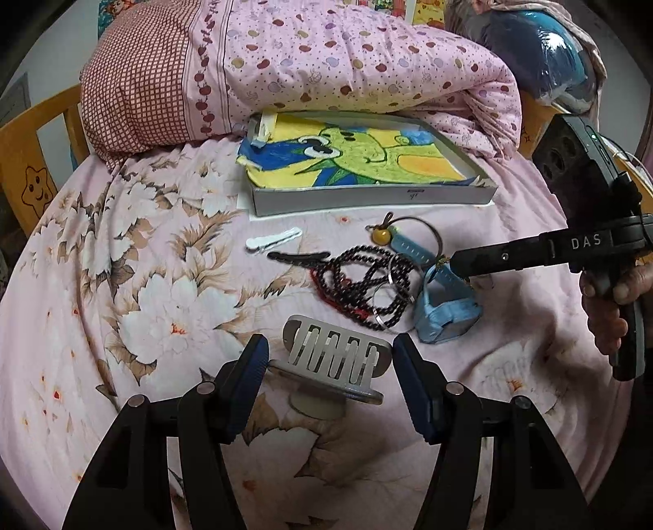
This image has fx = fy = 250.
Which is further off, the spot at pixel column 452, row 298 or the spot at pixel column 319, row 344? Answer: the spot at pixel column 452, row 298
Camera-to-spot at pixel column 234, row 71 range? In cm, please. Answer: about 24.7 cm
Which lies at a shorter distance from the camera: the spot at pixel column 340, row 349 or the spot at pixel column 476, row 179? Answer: the spot at pixel column 340, row 349
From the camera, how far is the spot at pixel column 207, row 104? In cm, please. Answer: about 27.4 cm
